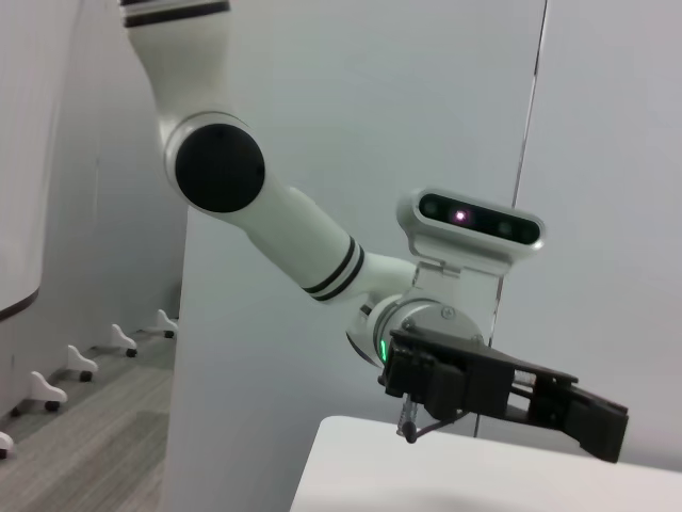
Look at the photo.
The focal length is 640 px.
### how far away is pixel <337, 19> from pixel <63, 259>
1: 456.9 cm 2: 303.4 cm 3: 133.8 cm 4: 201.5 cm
2

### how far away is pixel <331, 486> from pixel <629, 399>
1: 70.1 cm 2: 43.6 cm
2

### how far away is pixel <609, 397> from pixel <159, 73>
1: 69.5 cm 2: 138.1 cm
1

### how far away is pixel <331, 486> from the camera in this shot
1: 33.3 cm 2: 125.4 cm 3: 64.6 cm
3

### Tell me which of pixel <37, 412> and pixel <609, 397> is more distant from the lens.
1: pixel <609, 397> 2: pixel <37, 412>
2

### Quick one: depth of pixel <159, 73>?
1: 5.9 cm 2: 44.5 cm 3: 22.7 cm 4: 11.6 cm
2

